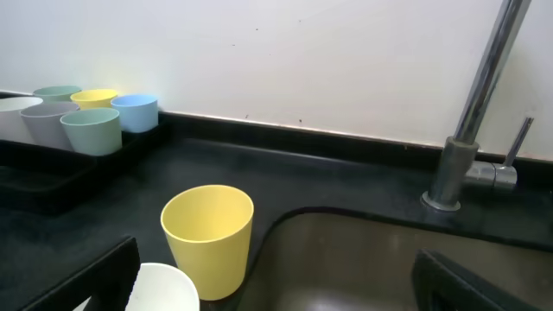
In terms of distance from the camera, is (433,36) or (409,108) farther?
(409,108)

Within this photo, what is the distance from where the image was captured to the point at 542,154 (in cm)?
43.6

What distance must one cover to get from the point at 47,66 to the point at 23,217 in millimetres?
392

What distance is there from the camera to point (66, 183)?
1.128ft

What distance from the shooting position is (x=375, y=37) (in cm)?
41.5

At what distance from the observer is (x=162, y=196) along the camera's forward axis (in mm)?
394

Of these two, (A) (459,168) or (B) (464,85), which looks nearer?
(A) (459,168)

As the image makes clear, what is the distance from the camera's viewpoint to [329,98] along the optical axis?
0.471 meters

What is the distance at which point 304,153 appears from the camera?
0.507m

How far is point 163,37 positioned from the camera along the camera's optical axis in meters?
0.495

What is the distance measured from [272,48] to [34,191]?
1.230 feet

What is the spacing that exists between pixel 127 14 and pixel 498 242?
2.144ft

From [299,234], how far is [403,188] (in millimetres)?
184

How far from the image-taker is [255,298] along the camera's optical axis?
273 mm

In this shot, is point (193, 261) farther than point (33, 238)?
No

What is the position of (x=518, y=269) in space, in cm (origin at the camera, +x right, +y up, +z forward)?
(27.1, -12.3, 31.3)

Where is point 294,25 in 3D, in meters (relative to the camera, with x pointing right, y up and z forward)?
(0.029, 0.205, 0.435)
